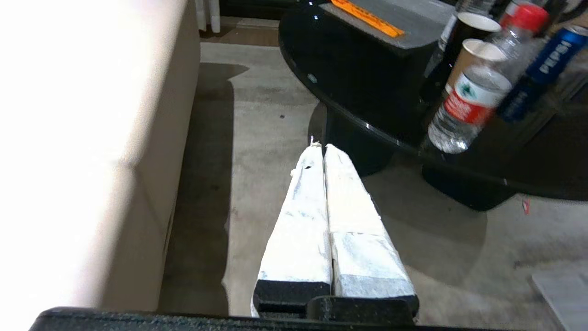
Q1. Where along the depth axis is the point at (234,109), counting from the camera?
1) 115.6 centimetres
2) 53.2 centimetres
A1. 1

Q2. What's the depth of the point at (416,153) in this frame?
1) 46.7 centimetres
2) 23.9 centimetres
3) 91.4 centimetres
A2. 1

Q3. what is distance between the point at (233,279) and the point at (303,37)
1) 137.4 centimetres
2) 91.2 centimetres
3) 40.1 centimetres
4) 60.5 centimetres
A3. 4

Q4. Is the point at (271,191) more in the foreground than the point at (303,37)?
1) No
2) Yes
A4. 1

Q5. Give an estimate of the distance between the point at (338,105) and the point at (234,109).
1) 71.5 centimetres
2) 48.4 centimetres
A5. 1

Q6. Can you tell how far the point at (338,105) is from the camera?
1) 52.4 centimetres
2) 88.6 centimetres
A6. 1

